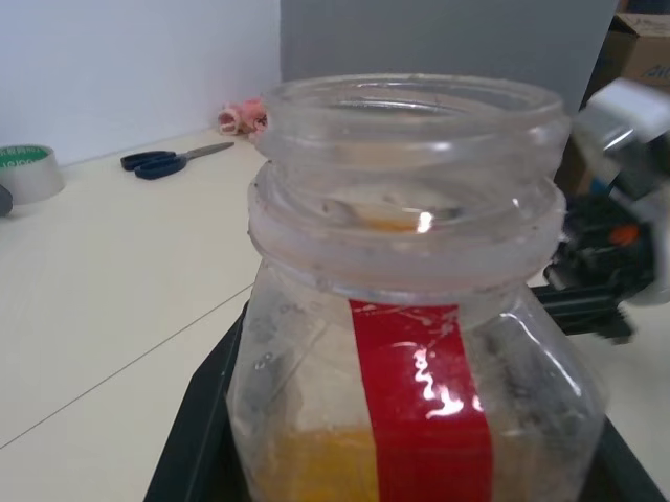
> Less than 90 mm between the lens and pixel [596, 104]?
no
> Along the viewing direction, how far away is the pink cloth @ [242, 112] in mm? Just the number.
731
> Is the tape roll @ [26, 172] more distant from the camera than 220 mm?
yes
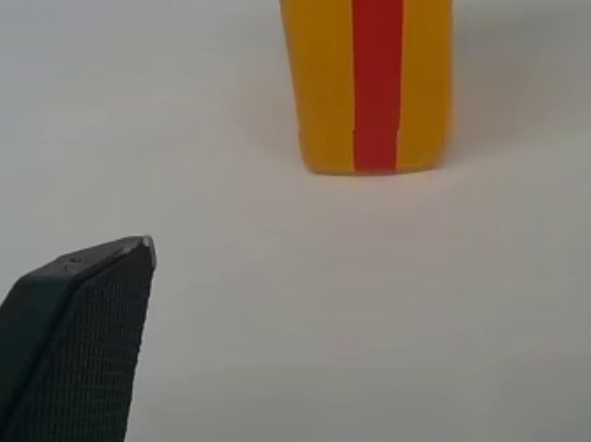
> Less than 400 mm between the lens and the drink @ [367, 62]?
yes
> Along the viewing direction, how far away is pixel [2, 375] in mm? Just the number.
66
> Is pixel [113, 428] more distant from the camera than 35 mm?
yes
